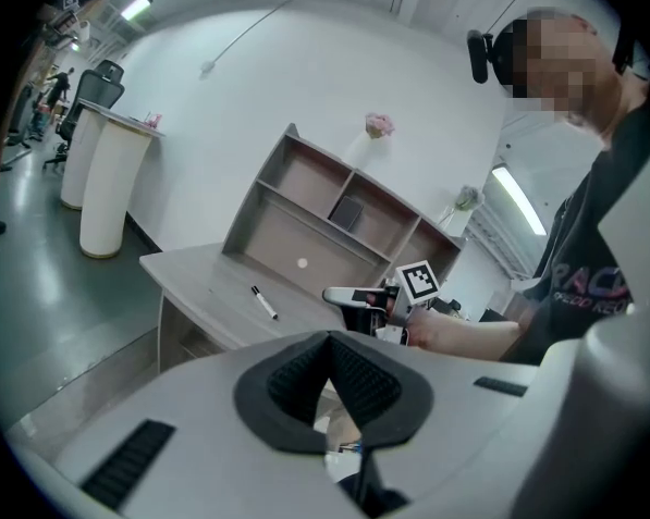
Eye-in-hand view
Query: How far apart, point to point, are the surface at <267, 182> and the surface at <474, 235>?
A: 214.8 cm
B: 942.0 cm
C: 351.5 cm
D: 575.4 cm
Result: C
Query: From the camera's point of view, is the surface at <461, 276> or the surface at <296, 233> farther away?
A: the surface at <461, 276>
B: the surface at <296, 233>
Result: A
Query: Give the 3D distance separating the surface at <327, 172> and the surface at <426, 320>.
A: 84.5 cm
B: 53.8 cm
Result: B
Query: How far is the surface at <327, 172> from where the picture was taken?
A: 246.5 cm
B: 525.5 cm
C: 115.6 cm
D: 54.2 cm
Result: D
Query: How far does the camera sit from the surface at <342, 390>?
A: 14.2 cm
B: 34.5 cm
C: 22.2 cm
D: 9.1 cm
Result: D
